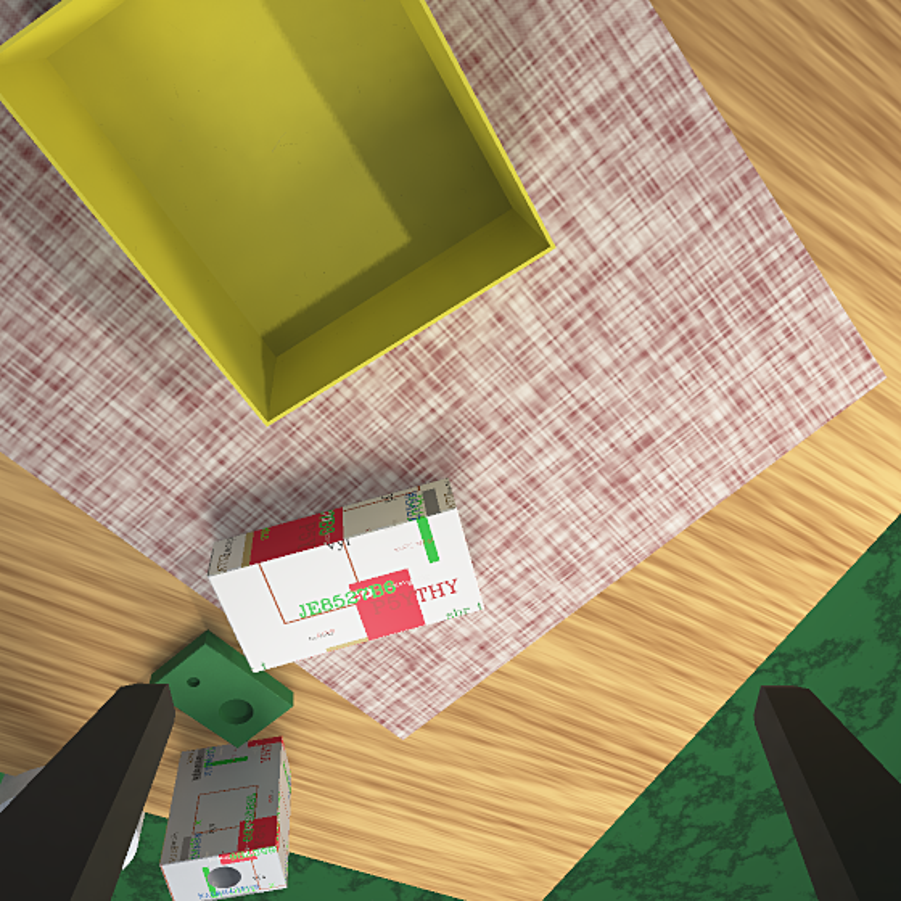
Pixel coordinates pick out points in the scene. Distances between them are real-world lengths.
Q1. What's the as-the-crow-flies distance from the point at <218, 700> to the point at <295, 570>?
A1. Approx. 11.7cm.

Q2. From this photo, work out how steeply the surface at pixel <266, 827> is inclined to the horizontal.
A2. Approx. 90°.

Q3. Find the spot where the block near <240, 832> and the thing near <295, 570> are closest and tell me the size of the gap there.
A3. Approx. 8.2cm.

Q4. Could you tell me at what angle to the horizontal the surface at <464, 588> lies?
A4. Approx. 0°.

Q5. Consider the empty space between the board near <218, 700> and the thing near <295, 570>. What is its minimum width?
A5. Approx. 1.6cm.

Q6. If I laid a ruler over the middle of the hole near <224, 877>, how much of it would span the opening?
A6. Approx. 1.8cm.

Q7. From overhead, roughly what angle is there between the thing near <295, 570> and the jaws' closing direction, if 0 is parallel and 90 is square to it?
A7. Approx. 13°.

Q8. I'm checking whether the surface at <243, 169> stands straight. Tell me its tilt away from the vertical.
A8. Approx. 90°.

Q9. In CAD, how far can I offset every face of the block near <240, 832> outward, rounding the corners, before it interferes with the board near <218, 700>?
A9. Approx. 0.7cm.

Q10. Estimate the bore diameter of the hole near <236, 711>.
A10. Approx. 2.0cm.

